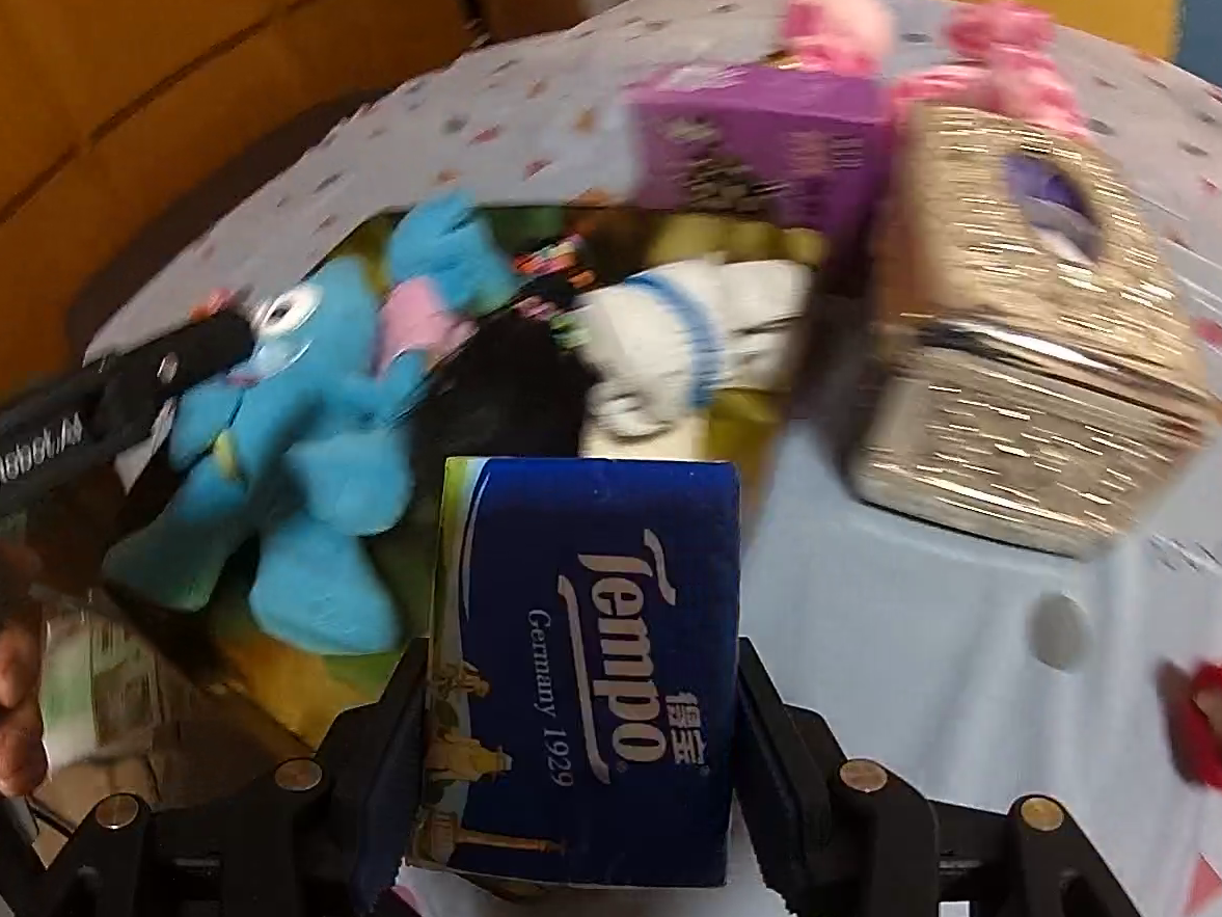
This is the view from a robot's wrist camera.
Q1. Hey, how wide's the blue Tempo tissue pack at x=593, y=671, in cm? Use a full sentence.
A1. Width-wise, the blue Tempo tissue pack at x=593, y=671 comes in at 4.9 cm.

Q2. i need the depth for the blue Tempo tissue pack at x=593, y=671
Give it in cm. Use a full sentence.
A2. The estimated depth of the blue Tempo tissue pack at x=593, y=671 from the camera is 9.5 cm.

